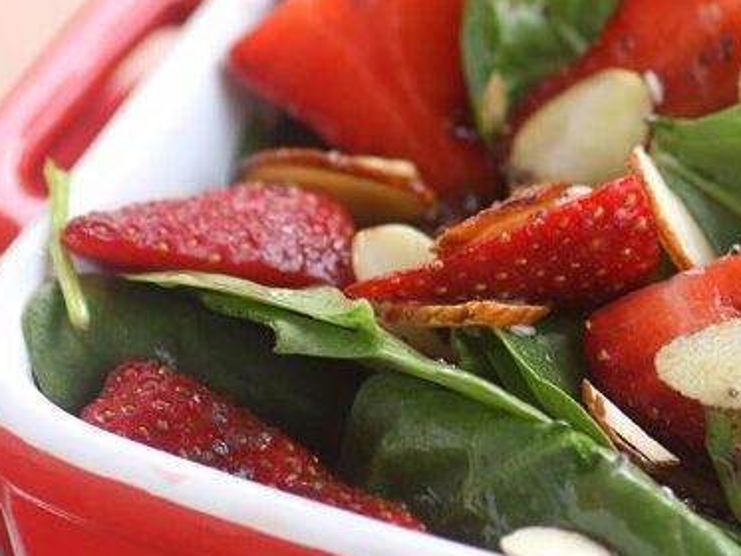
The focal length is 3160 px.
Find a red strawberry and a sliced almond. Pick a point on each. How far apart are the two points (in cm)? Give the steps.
Red strawberry: at (219, 435), depth ≈ 31.7 cm
Sliced almond: at (348, 181), depth ≈ 35.9 cm
Difference in the image plane ≈ 3.0 cm
Depth difference = 35.9 - 31.7 = 4.2 cm
Straight-line distance = √(difference in the image plane² + depth difference²) = √(3.0² + 4.2²) = 5.2 cm
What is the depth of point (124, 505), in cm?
30.2
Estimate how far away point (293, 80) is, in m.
0.374
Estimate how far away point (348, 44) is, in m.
0.376
